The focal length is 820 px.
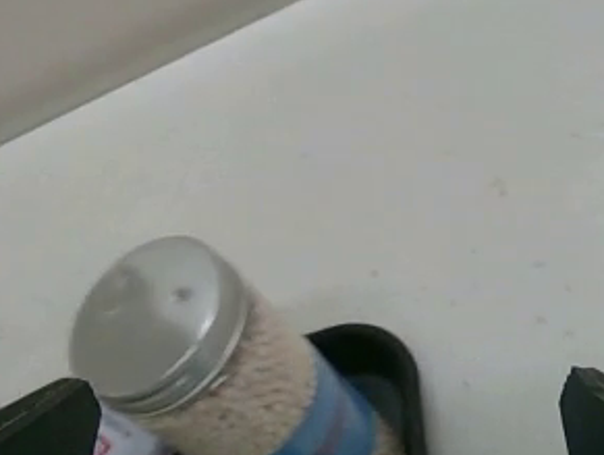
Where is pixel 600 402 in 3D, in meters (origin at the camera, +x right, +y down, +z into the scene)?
(0.046, 0.027, 0.121)

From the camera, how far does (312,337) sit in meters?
0.380

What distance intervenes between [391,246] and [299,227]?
64 millimetres

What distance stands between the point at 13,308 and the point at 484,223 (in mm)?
325

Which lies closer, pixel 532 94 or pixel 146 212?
pixel 532 94

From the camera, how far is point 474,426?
339 millimetres

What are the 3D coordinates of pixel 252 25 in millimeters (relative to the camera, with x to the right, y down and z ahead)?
(-36, -148, 618)

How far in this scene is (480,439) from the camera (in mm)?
334

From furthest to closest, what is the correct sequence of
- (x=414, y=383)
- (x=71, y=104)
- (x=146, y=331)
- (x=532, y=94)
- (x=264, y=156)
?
(x=71, y=104), (x=264, y=156), (x=532, y=94), (x=414, y=383), (x=146, y=331)

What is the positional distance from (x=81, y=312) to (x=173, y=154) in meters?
0.315

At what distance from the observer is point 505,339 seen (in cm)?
35.7

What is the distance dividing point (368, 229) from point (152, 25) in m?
0.308

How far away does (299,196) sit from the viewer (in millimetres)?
480

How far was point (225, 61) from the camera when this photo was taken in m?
0.609

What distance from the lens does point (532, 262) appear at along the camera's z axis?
0.374 m

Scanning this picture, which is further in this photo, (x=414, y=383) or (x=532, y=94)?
(x=532, y=94)

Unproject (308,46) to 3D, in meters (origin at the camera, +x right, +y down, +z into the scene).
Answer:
(0.005, -0.122, 0.567)

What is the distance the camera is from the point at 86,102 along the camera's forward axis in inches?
26.45

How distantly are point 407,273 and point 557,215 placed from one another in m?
0.078

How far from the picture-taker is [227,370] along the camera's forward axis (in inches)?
9.59

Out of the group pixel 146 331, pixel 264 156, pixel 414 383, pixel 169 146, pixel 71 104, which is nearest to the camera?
pixel 146 331

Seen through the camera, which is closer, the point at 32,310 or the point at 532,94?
the point at 532,94

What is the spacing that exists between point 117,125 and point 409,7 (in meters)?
0.237
